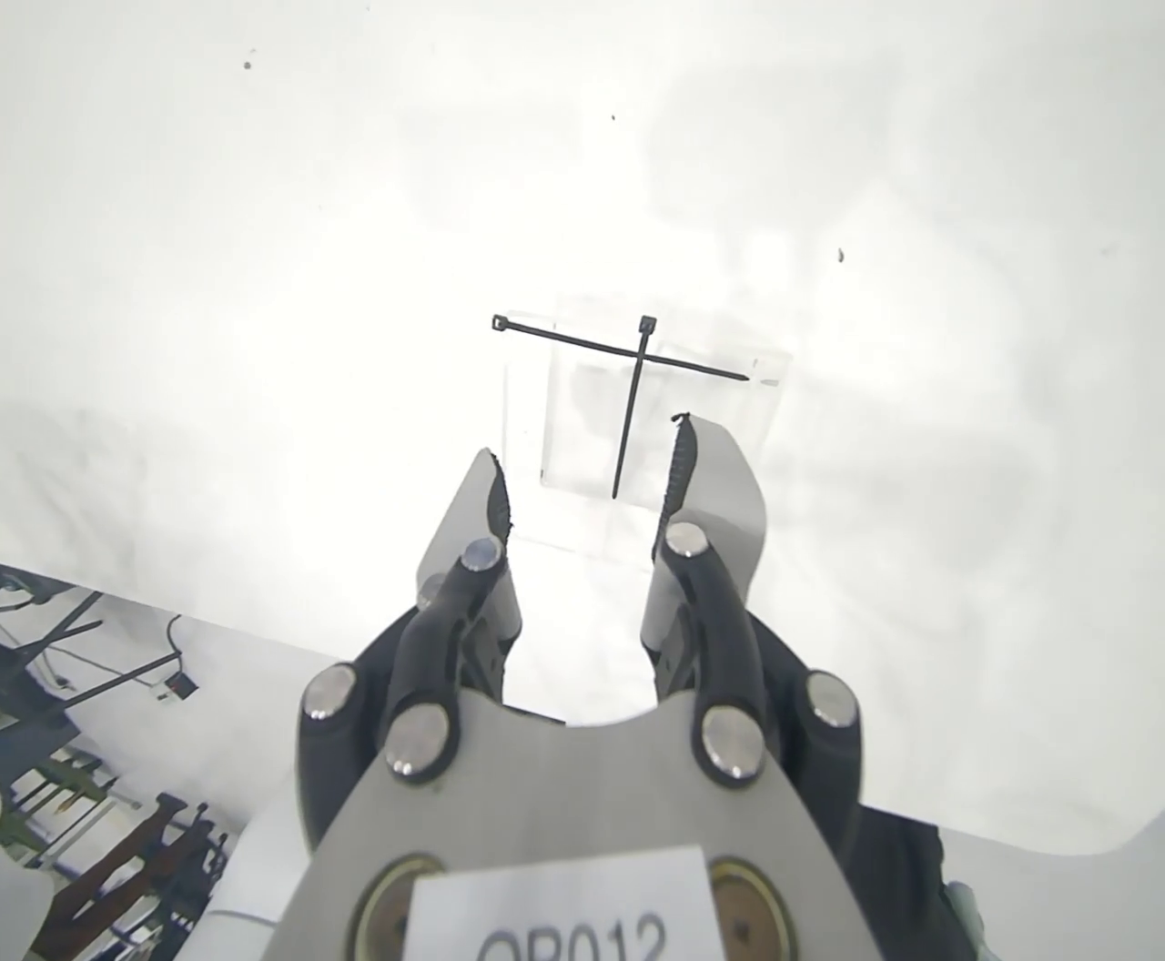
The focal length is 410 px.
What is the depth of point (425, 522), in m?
0.240
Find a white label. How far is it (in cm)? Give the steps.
Position in the image: (644, 905)
Edges: (411, 903), (713, 903)
Size in the image = 713 - 411 = 302 px
Physical size: about 3.6 cm
Depth = focal length * physical size / size in the image = 410 * 3.6 / 302 = 4.9 cm
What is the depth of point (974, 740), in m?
0.197
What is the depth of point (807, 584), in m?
0.190
